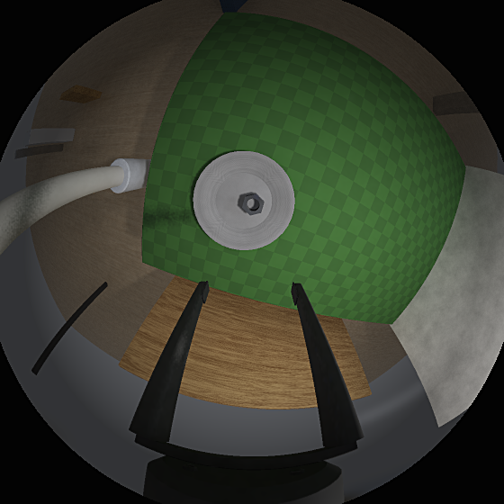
Q: From the tips of the fingers, how far forward along the approach axis is the nut at pixel (x=253, y=211)?
Options: 7.4 centimetres | 12.5 centimetres | 21.1 centimetres
A: 21.1 centimetres
Q: From the tips of the fingers, how far forward along the approach axis is the plate at pixel (x=229, y=193)?
Options: 48.1 centimetres | 23.4 centimetres
A: 23.4 centimetres
Q: From the tips of the fingers, how far forward along the approach axis is the spot at pixel (x=371, y=160)?
Options: 38.8 centimetres | 13.9 centimetres | 23.2 centimetres
A: 23.2 centimetres
